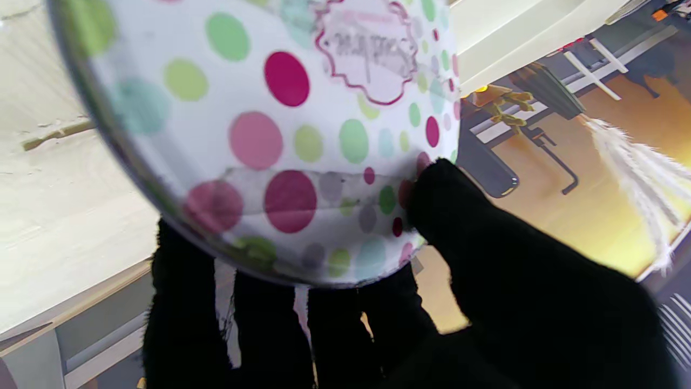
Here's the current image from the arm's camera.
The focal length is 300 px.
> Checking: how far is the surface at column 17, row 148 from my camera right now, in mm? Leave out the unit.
174
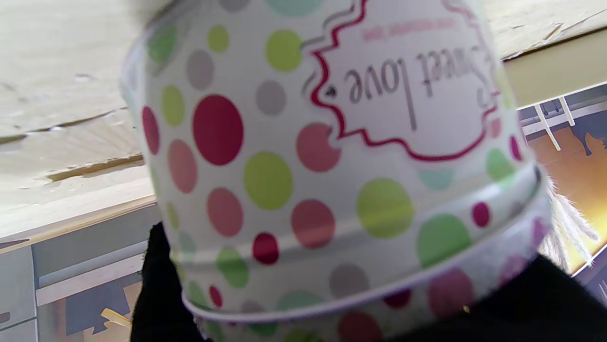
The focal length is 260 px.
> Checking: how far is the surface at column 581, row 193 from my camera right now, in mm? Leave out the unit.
735
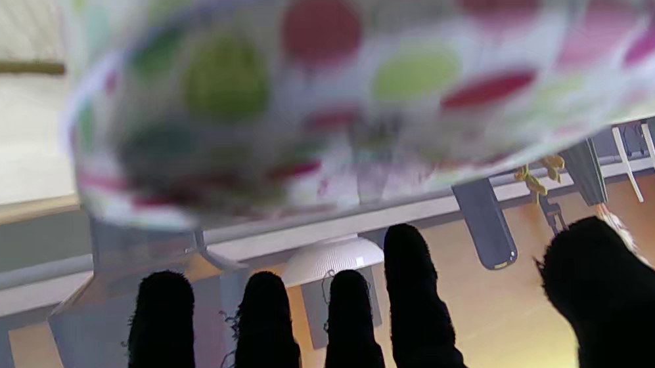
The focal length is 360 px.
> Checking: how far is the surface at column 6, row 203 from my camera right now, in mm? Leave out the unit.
405
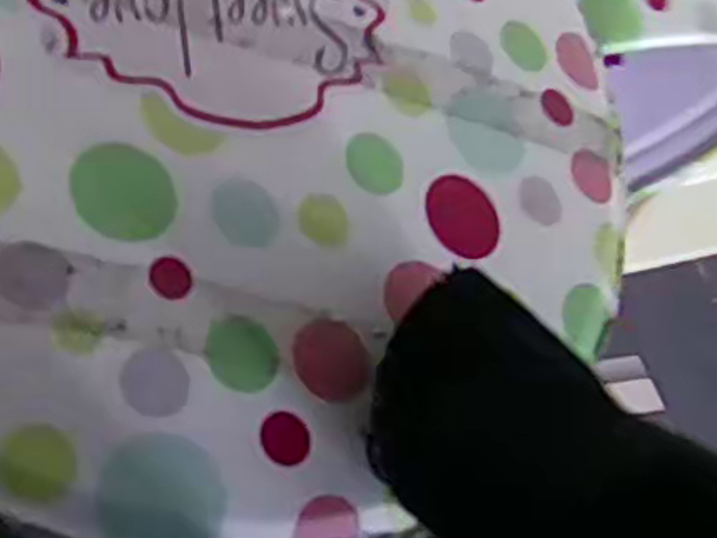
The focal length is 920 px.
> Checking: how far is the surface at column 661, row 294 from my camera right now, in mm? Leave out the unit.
753
